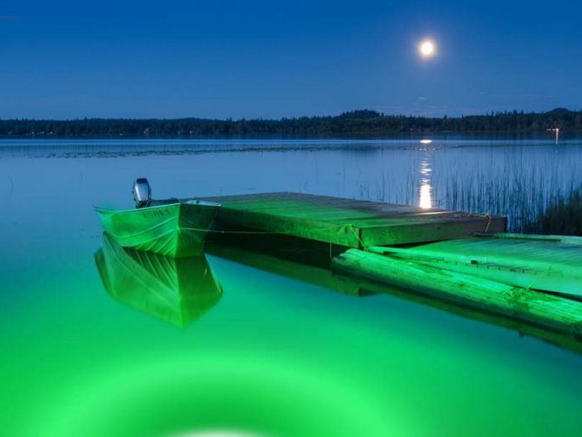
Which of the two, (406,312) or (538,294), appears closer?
(538,294)

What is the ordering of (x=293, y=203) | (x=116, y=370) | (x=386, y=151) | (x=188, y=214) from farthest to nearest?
(x=386, y=151), (x=293, y=203), (x=188, y=214), (x=116, y=370)

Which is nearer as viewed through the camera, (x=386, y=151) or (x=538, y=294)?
(x=538, y=294)

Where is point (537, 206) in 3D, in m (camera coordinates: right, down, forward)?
(4.45, -0.21, 11.86)

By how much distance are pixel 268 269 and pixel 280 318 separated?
2320mm

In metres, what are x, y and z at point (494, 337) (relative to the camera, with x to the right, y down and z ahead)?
(1.80, 1.05, 5.82)

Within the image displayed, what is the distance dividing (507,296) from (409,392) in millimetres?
1570

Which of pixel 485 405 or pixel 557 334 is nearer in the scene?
pixel 485 405

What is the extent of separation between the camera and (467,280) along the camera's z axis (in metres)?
6.29

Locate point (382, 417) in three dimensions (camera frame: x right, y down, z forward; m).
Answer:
(0.62, 1.35, 4.48)

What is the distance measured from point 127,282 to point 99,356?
2.93 metres

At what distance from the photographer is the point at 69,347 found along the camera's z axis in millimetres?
6037

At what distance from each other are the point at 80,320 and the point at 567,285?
478 centimetres

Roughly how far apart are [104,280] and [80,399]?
4.02 meters

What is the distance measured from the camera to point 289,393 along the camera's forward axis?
15.9 feet

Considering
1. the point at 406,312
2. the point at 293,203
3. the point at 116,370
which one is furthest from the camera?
the point at 293,203

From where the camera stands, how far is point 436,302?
677 centimetres

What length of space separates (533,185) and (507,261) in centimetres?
650

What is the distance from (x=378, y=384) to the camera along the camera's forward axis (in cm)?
503

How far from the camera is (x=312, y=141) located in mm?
61360

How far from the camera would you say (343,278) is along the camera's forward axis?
8089 mm

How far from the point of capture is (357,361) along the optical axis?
553cm

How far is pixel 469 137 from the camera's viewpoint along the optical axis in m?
67.8
